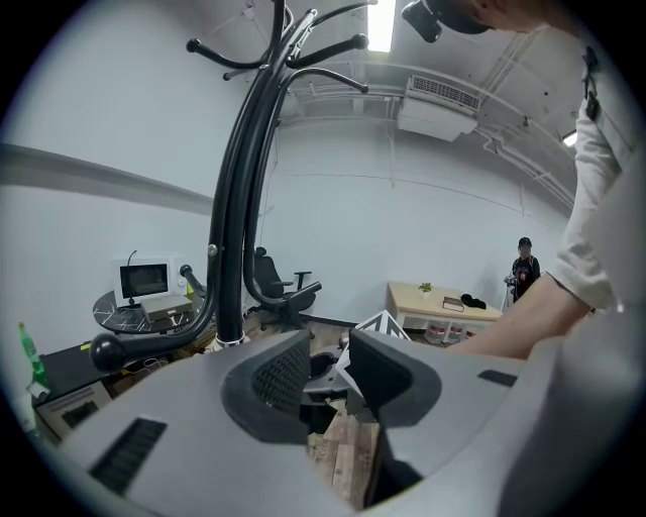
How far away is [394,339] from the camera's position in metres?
0.079

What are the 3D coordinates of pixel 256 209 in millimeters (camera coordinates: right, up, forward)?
(-81, 56, 168)

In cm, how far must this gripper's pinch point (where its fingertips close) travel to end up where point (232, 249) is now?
12.7

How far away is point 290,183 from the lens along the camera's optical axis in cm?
208.1

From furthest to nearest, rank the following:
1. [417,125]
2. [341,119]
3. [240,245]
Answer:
[341,119] → [417,125] → [240,245]

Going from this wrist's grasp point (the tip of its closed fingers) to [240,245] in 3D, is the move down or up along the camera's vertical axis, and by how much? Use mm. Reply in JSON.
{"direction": "up", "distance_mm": 65}

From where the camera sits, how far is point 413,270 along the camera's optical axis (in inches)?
74.65

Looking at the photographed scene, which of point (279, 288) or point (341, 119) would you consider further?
point (341, 119)

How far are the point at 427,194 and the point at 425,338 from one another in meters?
2.064

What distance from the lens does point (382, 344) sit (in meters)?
0.072

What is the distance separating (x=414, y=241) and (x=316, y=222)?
1355 millimetres

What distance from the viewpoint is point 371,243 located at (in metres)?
1.959

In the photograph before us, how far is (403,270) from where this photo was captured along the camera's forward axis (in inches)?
75.51

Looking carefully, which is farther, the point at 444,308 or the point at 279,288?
the point at 279,288

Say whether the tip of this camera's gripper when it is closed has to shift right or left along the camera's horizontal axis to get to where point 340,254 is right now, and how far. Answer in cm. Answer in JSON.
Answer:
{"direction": "right", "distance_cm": 20.1}

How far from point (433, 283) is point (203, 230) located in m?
2.871

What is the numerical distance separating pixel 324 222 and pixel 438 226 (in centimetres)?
159.7

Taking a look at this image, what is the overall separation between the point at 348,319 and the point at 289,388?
86.19 inches

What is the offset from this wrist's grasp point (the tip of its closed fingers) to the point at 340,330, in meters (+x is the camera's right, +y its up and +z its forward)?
(0.208, -0.977, 1.875)

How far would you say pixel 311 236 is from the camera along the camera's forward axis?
207.0 centimetres

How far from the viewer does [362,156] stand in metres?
1.894

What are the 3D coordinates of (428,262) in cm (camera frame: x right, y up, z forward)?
(141.6, -7.6, 185.8)

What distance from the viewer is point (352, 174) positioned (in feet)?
6.355

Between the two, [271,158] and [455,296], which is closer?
[455,296]

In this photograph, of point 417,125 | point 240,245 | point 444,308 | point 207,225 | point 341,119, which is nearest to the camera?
point 240,245

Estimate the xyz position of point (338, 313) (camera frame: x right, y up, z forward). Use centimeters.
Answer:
(19.3, -81.1, 208.1)

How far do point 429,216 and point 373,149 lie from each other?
1221mm
